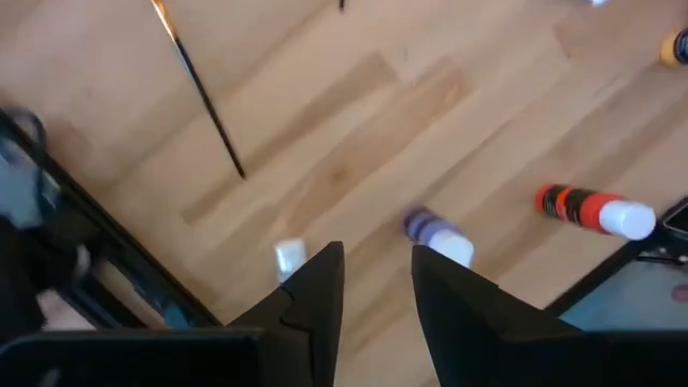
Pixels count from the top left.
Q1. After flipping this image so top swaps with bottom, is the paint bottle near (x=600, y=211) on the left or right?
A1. right

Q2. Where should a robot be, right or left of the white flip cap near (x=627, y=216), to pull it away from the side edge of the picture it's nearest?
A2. left

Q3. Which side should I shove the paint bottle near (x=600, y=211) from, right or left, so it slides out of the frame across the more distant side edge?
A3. right

